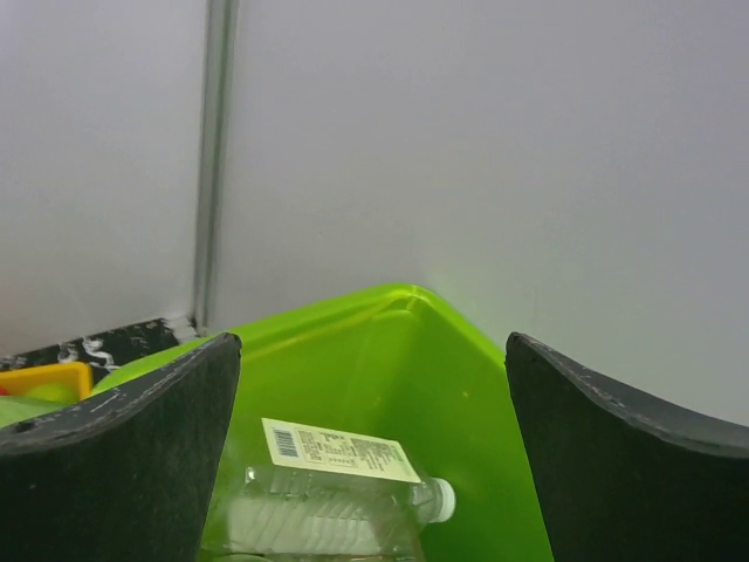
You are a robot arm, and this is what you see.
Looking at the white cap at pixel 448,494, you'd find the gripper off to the left in this shot.
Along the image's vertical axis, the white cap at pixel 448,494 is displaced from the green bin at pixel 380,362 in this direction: down.
